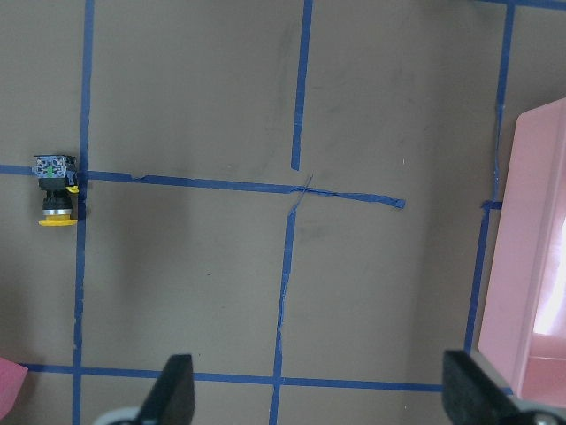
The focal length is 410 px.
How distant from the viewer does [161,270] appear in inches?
19.14

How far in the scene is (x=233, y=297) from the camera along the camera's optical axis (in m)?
0.49

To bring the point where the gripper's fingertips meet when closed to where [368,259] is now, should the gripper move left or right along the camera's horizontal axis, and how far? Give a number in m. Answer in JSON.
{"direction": "right", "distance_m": 0.089}

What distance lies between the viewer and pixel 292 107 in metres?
0.47

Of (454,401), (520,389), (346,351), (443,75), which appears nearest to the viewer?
(454,401)

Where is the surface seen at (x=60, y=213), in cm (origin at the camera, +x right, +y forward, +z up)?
(-24.5, 44.8, 0.0)

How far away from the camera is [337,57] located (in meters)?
0.47

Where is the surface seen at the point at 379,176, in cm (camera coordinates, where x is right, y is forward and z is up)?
(11.3, 48.4, 4.4)

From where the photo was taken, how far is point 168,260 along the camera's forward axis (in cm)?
48.5

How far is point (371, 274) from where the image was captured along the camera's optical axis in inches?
19.56

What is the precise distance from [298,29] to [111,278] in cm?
36.0

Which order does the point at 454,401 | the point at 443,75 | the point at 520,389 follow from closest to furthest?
the point at 454,401 < the point at 520,389 < the point at 443,75

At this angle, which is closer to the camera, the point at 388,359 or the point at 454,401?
the point at 454,401

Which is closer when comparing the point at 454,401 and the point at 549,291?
the point at 454,401

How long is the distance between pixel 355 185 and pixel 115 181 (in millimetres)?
278

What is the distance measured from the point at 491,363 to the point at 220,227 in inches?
14.93

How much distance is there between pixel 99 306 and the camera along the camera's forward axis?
488mm

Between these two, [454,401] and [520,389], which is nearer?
[454,401]

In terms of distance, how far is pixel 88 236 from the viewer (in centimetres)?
47.9

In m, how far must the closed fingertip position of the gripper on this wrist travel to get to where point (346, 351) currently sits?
0.37

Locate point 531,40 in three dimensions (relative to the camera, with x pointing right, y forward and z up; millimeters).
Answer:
(286, 474, 202)

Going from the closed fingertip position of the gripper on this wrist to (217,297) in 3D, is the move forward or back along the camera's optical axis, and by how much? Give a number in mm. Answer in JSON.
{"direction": "forward", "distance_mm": 332}

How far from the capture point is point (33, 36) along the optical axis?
45.3 cm

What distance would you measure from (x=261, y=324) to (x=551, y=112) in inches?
15.42

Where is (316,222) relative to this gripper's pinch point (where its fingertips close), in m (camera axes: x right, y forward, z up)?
(0.026, 0.327, 0.048)

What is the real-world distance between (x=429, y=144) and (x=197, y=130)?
27.0cm

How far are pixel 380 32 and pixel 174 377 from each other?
449 mm
